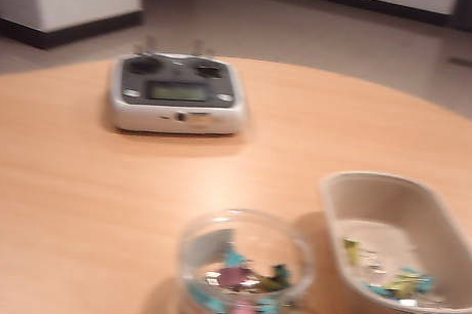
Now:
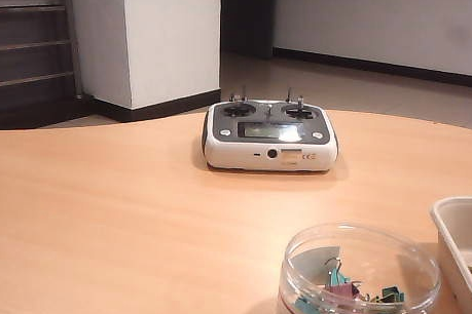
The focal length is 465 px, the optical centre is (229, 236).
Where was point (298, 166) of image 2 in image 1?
[207, 129]
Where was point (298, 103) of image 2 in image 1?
[208, 59]
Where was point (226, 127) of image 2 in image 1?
[134, 87]
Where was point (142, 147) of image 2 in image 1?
[45, 103]
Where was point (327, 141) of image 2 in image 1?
[235, 104]
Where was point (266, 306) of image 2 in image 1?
[169, 285]
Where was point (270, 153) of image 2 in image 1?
[179, 116]
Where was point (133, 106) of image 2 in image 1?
[43, 27]
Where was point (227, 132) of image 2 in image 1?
[135, 93]
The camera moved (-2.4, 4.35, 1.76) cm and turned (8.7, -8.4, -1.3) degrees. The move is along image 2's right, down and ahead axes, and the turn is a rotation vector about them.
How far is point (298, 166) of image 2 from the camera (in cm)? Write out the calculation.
In image 1: (207, 129)
Lens distortion: small
Without the rotation = (207, 129) rotated by (-8.7, 8.4, 1.3) degrees = (277, 202)
Parallax in y = 202 - 166 = 36 px
Pixels from centre = 202 - 236 = -34 px
Depth = (focal length · move down - pixels from centre · move ahead) / parallax = (465 · 4.35 - (-34) · 1.76) / 36 = (2022.75 - (-59.84)) / 36 = 2082.59 / 36 = 57.8 cm
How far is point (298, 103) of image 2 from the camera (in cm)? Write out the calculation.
In image 1: (208, 59)
Lens distortion: small
Without the rotation = (208, 59) rotated by (-8.7, 8.4, 1.3) degrees = (279, 136)
Parallax in y = 136 - 103 = 33 px
Pixels from centre = 136 - 236 = -100 px
Depth = (focal length · move down - pixels from centre · move ahead) / parallax = (465 · 4.35 - (-100) · 1.76) / 33 = (2022.75 - (-176)) / 33 = 2198.75 / 33 = 66.6 cm
